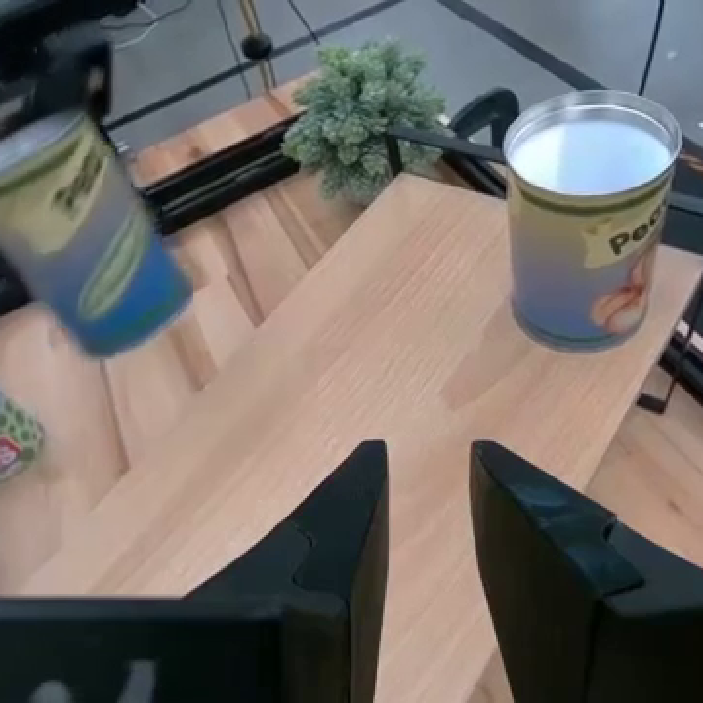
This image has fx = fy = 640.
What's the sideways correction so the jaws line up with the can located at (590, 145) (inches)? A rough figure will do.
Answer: 3 in right.
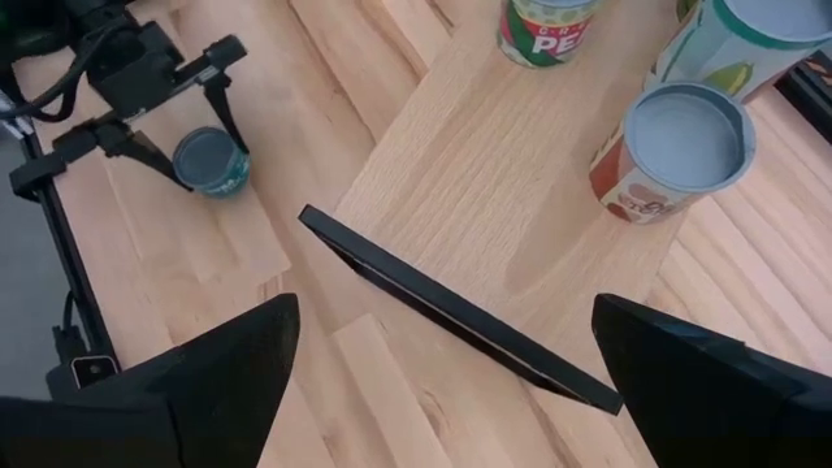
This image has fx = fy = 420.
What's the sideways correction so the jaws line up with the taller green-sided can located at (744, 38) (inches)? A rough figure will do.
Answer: 6 in right.
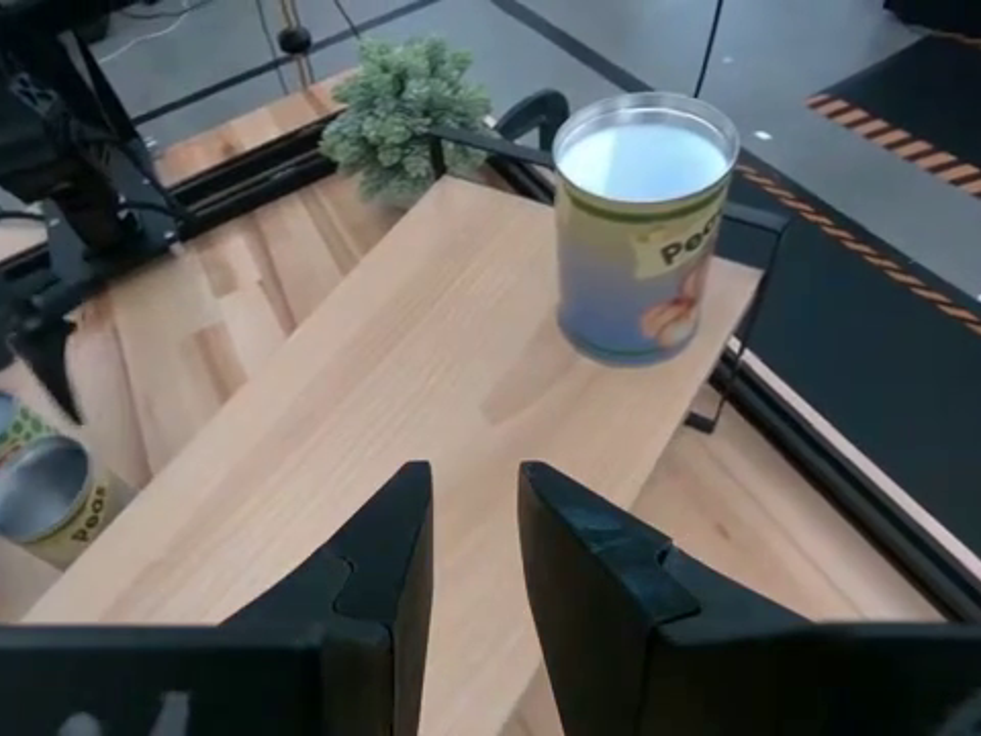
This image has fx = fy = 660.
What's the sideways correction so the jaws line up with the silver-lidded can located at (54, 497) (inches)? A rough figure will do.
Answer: 9 in left.
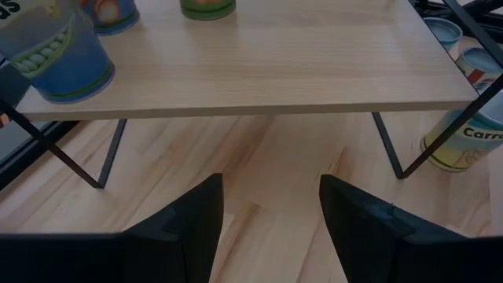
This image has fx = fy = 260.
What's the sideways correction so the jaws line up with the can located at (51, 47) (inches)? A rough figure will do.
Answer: 6 in left.
